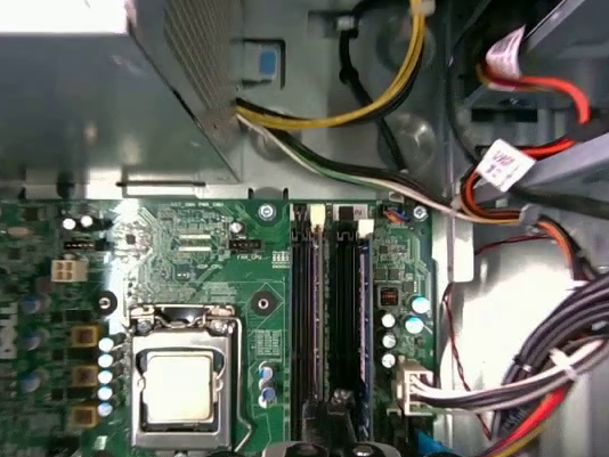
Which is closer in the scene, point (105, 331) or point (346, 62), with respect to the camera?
point (105, 331)

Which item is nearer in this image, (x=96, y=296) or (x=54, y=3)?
(x=54, y=3)

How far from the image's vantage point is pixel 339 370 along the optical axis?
203 mm

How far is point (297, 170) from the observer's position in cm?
22.8

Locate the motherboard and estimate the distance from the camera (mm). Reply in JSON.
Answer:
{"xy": [220, 249], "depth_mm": 215}

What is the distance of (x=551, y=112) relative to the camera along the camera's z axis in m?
0.228

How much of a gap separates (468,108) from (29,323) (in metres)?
0.238

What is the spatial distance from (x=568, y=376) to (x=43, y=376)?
0.728 feet

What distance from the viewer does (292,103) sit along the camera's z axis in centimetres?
23.2

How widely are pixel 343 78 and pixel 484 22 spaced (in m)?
0.072

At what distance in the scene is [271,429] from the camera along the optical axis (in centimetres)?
20.9

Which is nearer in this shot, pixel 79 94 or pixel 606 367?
pixel 79 94

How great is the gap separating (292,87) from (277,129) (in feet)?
0.125

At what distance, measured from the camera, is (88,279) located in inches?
8.39

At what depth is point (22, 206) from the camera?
0.215 m

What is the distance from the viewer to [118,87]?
0.100 m

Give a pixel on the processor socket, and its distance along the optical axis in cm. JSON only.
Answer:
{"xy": [179, 385], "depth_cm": 20.4}

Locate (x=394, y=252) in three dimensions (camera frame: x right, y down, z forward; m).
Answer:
(0.043, 0.012, 0.216)

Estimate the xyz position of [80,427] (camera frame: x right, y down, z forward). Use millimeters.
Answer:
(-105, 93, 205)
